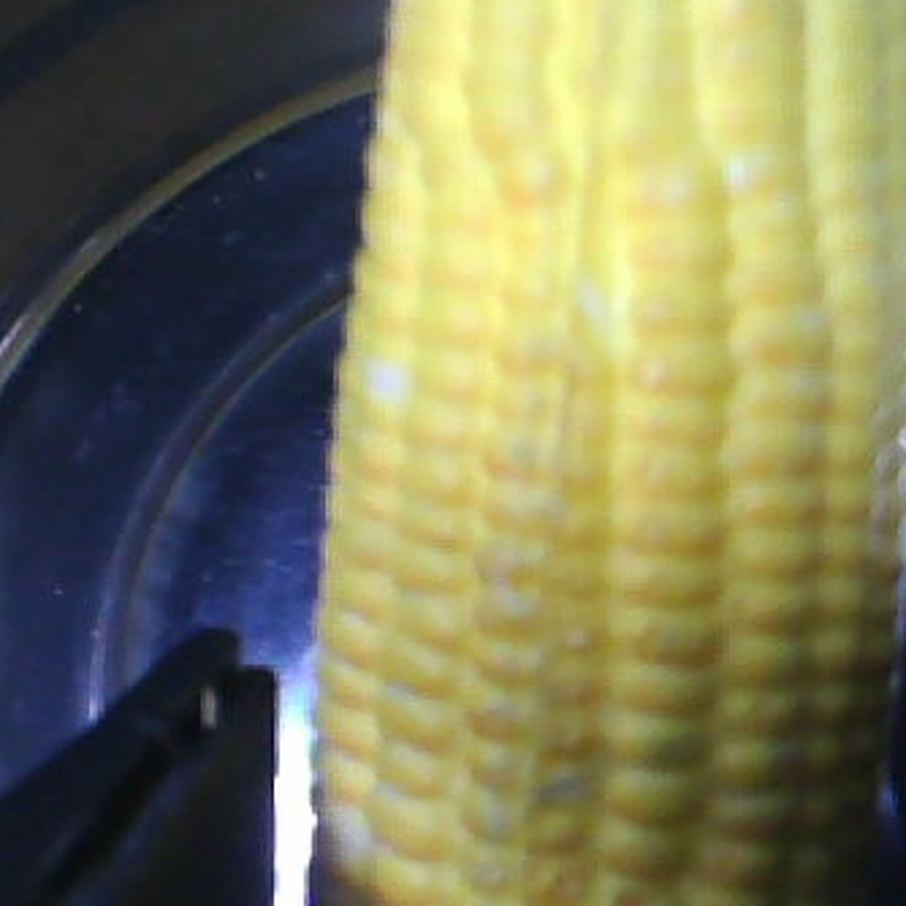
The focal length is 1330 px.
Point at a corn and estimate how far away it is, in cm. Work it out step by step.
Pixel: (611, 538)
Edges: (341, 368), (904, 396)
Size in the image = √((904 - 341)² + (396 - 368)²) = 564 px
Physical size ≈ 4.2 cm
Depth = focal length · physical size / size in the image = 1330 · 4.2 / 564 = 9.9 cm
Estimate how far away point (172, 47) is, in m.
0.169
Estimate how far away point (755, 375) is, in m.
0.091
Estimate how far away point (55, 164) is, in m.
0.168
